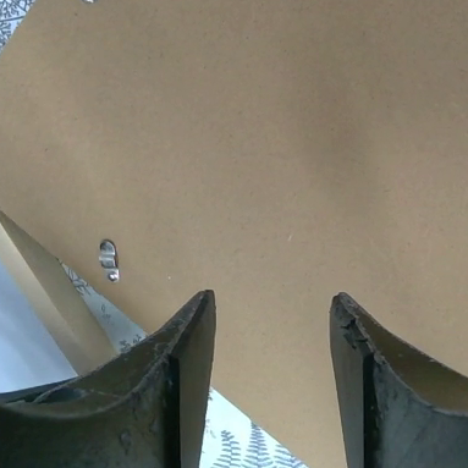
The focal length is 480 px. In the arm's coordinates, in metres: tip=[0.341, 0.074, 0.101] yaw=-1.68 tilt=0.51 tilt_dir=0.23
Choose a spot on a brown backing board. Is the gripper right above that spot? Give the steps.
Brown backing board: pixel (422, 135)
Spot straight below the gripper: (304, 212)
Gap right in the picture ≈ 0.050 m
Gap up in the picture ≈ 0.038 m
Picture right, in the arm's axes = (cos(yaw), sin(yaw)) = (cos(-1.68), sin(-1.68)) = (-0.109, -0.994)
Picture up, in the arm's axes = (-sin(yaw), cos(yaw)) = (0.994, -0.109)
Move = gap right * picture right + gap up * picture up = 0.050 * (-0.109, -0.994) + 0.038 * (0.994, -0.109) = (0.032, -0.054) m
Goal = tip + move = (0.341, 0.074) + (0.032, -0.054) = (0.373, 0.020) m
Distance to move = sqrt(0.032^2 + (-0.054)^2) = 0.063 m
Lined up (within 0.02 m)? 0.063 >= 0.02, so no
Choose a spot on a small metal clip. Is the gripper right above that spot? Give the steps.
Small metal clip: pixel (106, 257)
Spot straight below the gripper: (304, 212)
Gap right in the picture ≈ -0.096 m
Gap up in the picture ≈ -0.023 m
Picture right, in the arm's axes = (cos(yaw), sin(yaw)) = (cos(-1.68), sin(-1.68)) = (-0.109, -0.994)
Picture up, in the arm's axes = (-sin(yaw), cos(yaw)) = (0.994, -0.109)
Move = gap right * picture right + gap up * picture up = -0.096 * (-0.109, -0.994) + (-0.023) * (0.994, -0.109) = (-0.012, 0.098) m
Goal = tip + move = (0.341, 0.074) + (-0.012, 0.098) = (0.329, 0.172) m
Distance to move = sqrt((-0.012)^2 + 0.098^2) = 0.099 m
Lined up (within 0.02 m)? 0.099 >= 0.02, so no
